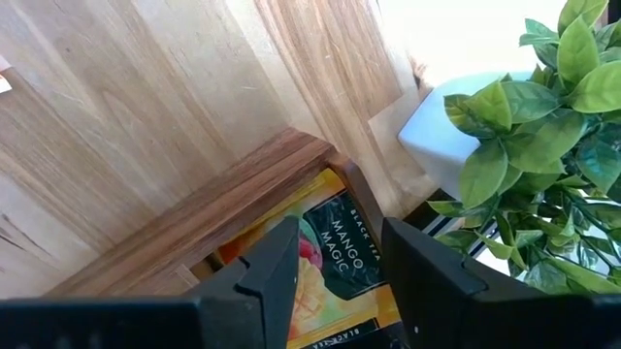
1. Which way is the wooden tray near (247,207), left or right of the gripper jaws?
left
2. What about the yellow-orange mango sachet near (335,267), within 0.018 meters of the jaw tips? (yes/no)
no
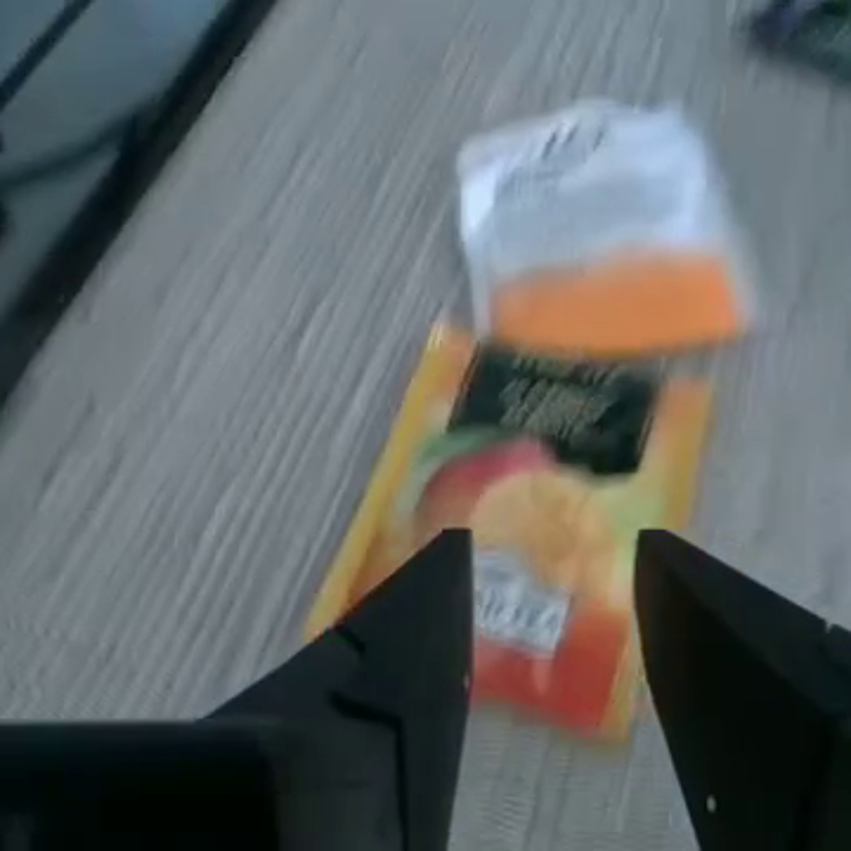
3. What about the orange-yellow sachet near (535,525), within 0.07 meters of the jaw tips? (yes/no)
yes
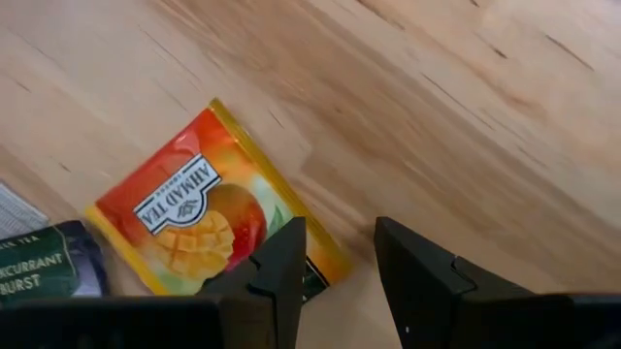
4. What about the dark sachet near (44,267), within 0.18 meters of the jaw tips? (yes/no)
yes
